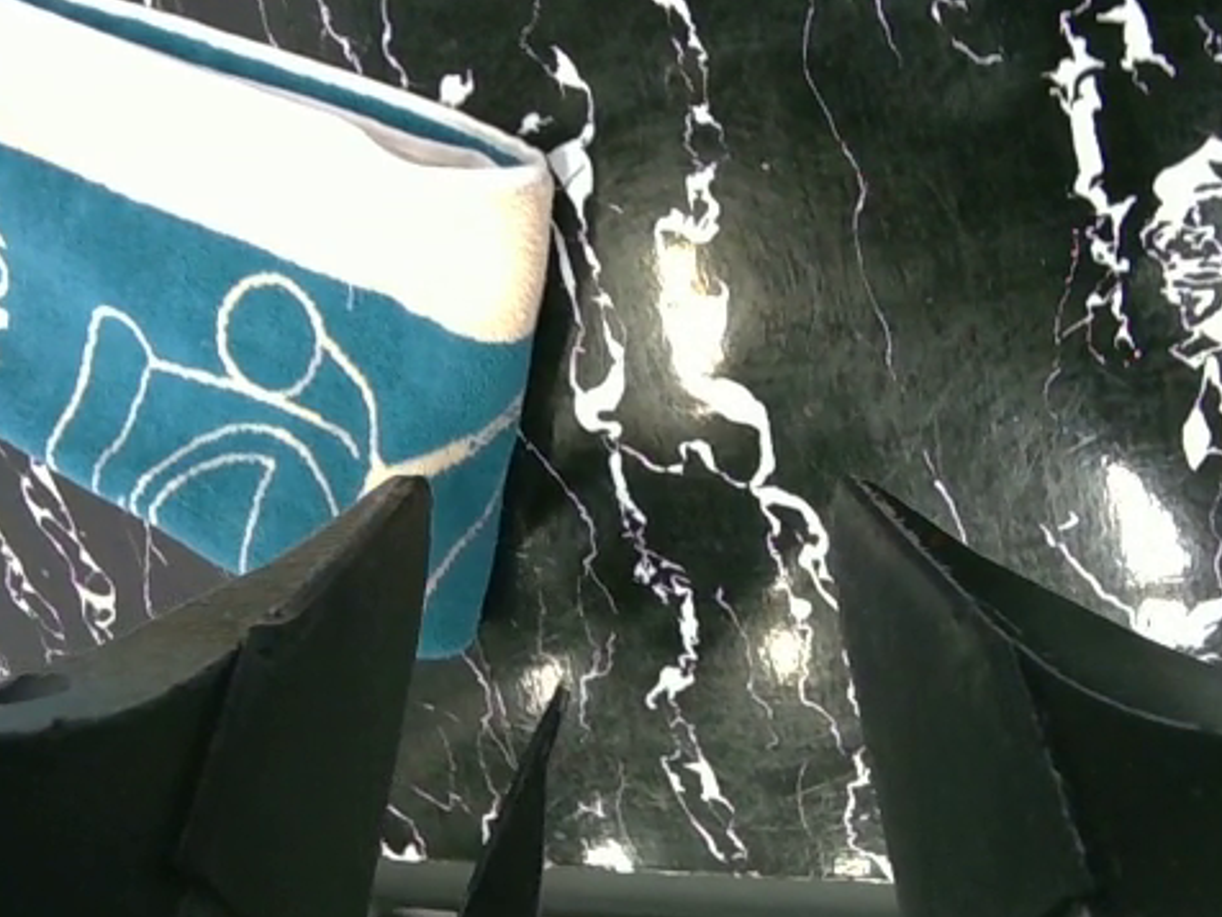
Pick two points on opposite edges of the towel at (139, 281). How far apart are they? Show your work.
True span ≈ 18.0 cm
Edges: (76, 481), (219, 33)
Apparent span = √((219 - 76)² + (481 - 33)²) = 470 px
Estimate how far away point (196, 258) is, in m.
0.35
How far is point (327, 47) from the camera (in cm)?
33.6
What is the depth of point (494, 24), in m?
0.31
